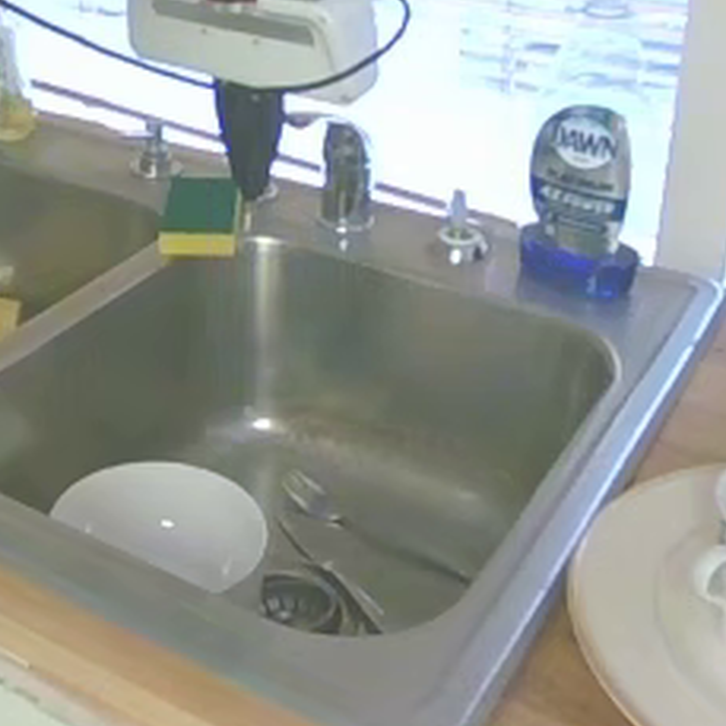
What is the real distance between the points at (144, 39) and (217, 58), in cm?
7.0
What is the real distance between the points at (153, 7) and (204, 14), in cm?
4.8
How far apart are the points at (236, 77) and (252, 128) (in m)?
0.041
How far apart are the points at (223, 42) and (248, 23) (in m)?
0.028
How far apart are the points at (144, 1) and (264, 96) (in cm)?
11.4
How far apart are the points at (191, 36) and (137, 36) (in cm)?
5.4
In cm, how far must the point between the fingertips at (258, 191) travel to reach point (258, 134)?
5.8
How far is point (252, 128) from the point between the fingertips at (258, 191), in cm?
6.0
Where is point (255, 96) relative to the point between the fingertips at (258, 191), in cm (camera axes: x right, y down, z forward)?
-0.5, -6.5, -5.5
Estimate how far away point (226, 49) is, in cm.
86.2
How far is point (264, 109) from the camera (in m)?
0.873
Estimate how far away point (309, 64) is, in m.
0.818
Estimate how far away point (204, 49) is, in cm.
87.6
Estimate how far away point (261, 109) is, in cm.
87.4
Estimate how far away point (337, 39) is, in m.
0.788
